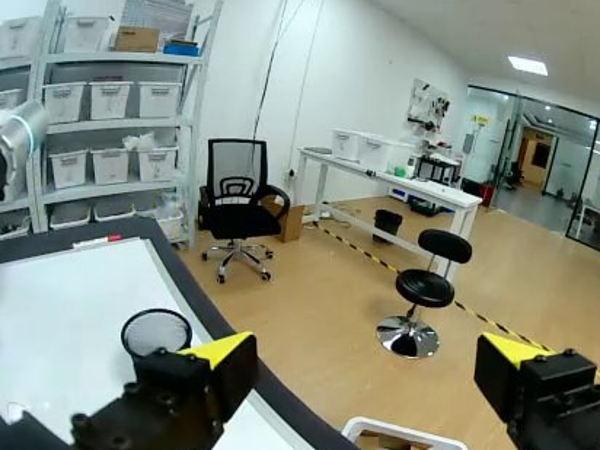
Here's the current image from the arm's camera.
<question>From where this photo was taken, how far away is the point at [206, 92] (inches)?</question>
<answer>Roughly 93.6 in</answer>
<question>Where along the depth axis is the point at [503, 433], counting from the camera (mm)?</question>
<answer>Roughly 927 mm</answer>
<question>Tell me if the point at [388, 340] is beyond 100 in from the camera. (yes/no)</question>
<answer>No</answer>
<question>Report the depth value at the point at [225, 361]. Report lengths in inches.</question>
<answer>Roughly 3.2 in</answer>
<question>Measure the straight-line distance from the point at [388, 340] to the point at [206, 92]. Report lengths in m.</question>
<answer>Roughly 2.342 m</answer>
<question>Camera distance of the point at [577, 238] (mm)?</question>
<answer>Roughly 4024 mm</answer>
